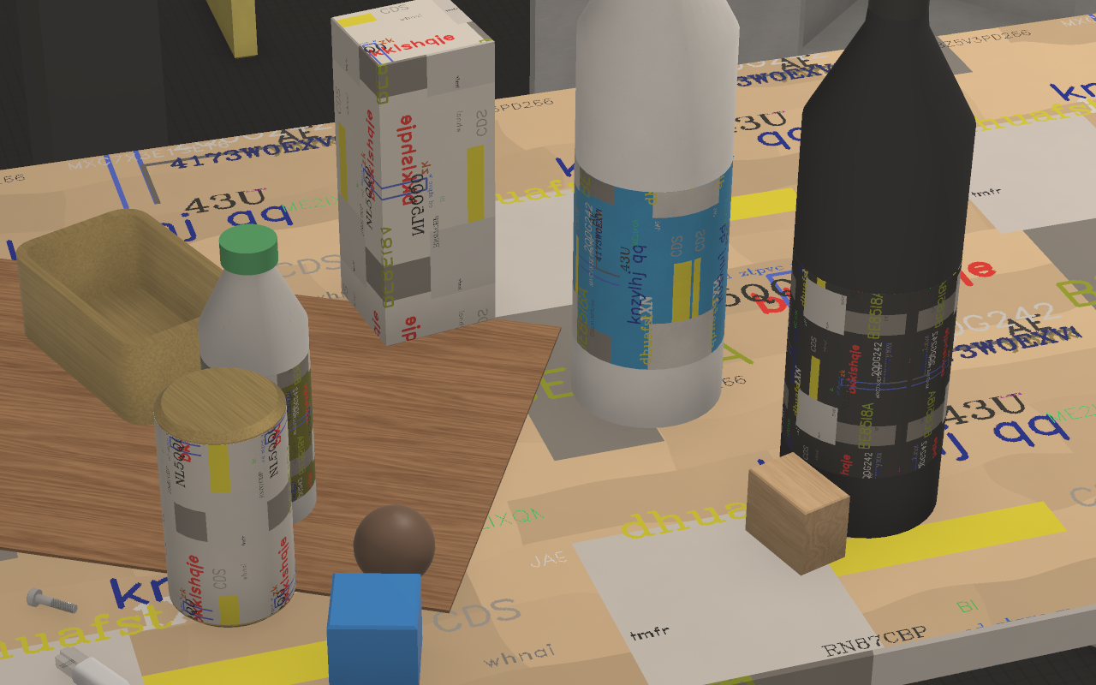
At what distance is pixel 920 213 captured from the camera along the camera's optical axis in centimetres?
136.6

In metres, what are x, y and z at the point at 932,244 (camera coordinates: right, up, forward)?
(0.195, 0.050, 1.380)

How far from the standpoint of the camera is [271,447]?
4.434ft

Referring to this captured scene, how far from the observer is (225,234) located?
4.621 ft

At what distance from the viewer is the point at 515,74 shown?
394.7cm

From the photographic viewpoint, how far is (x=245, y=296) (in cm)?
140.5

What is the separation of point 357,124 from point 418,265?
0.301 feet

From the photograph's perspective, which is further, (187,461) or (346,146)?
(346,146)

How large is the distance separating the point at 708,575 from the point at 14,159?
8.026ft

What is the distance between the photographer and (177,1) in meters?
4.140

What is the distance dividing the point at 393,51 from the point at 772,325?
0.294 meters

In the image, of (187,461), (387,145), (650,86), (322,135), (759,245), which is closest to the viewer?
(187,461)

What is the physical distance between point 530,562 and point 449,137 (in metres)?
0.267

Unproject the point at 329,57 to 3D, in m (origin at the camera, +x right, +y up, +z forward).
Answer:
(-0.320, 0.416, 3.985)

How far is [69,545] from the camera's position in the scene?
145.8 centimetres

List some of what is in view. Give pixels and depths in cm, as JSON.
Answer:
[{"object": "box", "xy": [415, 167], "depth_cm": 157.0}, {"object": "block", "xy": [797, 513], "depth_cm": 142.8}]

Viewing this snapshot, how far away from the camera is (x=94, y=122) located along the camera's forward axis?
9.841 ft

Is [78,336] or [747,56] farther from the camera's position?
[747,56]
